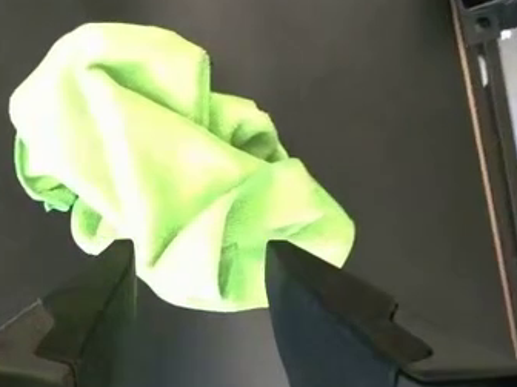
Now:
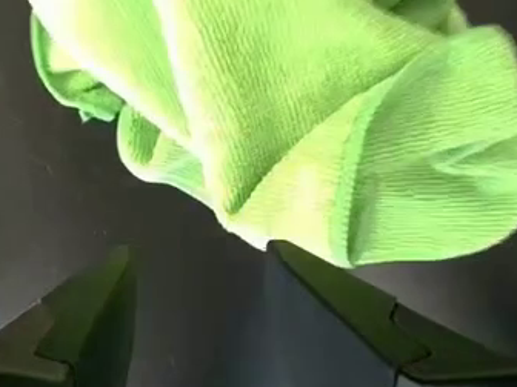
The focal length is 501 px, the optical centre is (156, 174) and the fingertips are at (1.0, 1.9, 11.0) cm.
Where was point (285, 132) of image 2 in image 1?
[181, 217]
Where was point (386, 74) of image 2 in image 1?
[238, 184]
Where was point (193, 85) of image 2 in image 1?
[127, 188]
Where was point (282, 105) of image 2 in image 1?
[180, 201]
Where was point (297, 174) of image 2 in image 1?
[188, 243]
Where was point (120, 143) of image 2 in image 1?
[73, 225]
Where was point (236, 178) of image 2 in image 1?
[152, 246]
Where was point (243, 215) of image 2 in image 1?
[156, 269]
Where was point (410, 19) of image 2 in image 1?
[250, 153]
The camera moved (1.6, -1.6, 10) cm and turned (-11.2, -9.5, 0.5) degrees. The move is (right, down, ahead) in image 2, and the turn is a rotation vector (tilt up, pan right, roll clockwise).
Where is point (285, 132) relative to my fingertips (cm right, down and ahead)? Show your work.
In image 1: (181, 217)
Lens distortion: small
With the camera's turn undone = (181, 217) rotated by (11.2, 9.5, -0.5) degrees = (266, 118)
Parallax in x = 266 - 285 = -19 px
Pixels from centre = 266 - 156 = 110 px
Depth = (focal length * move right - pixels from centre * move ahead) / parallax = (501 * 1.6 - 110 * 10) / (-19) = (801.6 - 1100) / (-19) = -298.4 / (-19) = 15.7 cm
Right of the camera = (x - centre x) * depth / focal length = (285 - 156) * 15.7 / 501 = 4.0 cm
Down from the camera = (y - centre y) * depth / focal length = (132 - 174) * 15.7 / 501 = -1.3 cm
From the fingertips = (right, down, depth) - fingertips = (4.0, -1.3, 15.7) - (1.0, 1.9, 11.0) = (3.0, -3.2, 4.7) cm
If I closed now, would that point be between the fingertips? no
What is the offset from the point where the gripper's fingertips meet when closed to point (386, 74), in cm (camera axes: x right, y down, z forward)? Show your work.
In image 1: (238, 184)
Lens distortion: small
With the camera's turn undone = (238, 184) rotated by (11.2, 9.5, -0.5) degrees = (328, 82)
Parallax in x = 328 - 386 = -58 px
Pixels from centre = 328 - 156 = 172 px
Depth = (focal length * move right - pixels from centre * move ahead) / parallax = (501 * 1.6 - 172 * 10) / (-58) = (801.6 - 1720) / (-58) = -918.4 / (-58) = 15.8 cm
Right of the camera = (x - centre x) * depth / focal length = (386 - 156) * 15.8 / 501 = 7.3 cm
Down from the camera = (y - centre y) * depth / focal length = (74 - 174) * 15.8 / 501 = -3.2 cm
From the fingertips = (right, down, depth) - fingertips = (7.3, -3.2, 15.8) - (1.0, 1.9, 11.0) = (6.3, -5.1, 4.8) cm
If I closed now, would that point be between the fingertips? no
